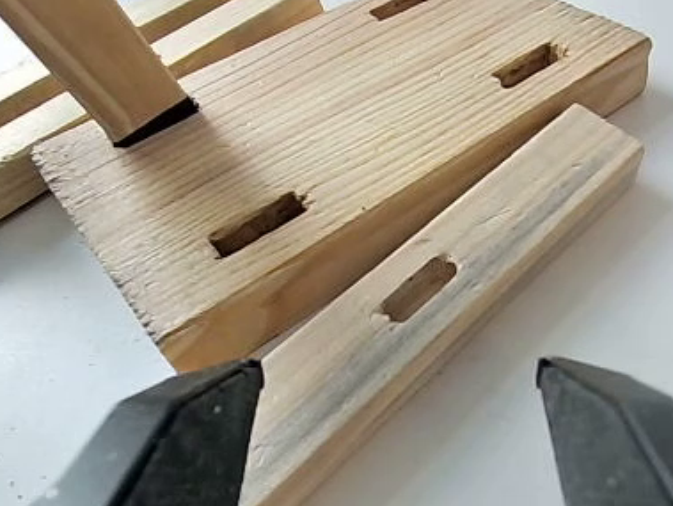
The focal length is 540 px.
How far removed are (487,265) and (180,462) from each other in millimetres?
110

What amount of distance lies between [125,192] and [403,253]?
0.336 feet

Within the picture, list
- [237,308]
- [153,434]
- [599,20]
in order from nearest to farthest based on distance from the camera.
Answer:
[153,434], [237,308], [599,20]

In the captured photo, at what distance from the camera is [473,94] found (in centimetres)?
20.8

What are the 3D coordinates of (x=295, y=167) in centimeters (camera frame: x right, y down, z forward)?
(-1.3, -2.9, 19.9)

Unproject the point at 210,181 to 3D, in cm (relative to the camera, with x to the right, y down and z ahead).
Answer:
(-4.2, -2.3, 20.2)

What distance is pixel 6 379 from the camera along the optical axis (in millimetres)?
188

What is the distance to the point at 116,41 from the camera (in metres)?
0.213

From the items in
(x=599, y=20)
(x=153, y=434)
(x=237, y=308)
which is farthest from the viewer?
(x=599, y=20)

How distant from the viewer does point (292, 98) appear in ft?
0.751

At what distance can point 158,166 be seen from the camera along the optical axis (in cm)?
21.3

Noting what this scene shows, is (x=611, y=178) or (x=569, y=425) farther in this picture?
(x=611, y=178)

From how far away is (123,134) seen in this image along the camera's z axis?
0.224 meters

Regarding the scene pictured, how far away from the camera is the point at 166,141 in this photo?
0.223m

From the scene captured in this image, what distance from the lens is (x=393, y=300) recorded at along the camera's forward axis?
155 millimetres

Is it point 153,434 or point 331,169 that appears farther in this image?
point 331,169

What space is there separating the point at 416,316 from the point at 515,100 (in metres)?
0.099

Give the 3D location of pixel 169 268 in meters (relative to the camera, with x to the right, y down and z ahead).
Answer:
(-0.050, 0.006, 0.175)

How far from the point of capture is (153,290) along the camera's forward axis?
6.65 inches

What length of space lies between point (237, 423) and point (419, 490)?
65 millimetres

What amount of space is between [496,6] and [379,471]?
20.6cm

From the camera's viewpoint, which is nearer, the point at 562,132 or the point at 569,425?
the point at 569,425

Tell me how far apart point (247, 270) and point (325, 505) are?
0.236 ft
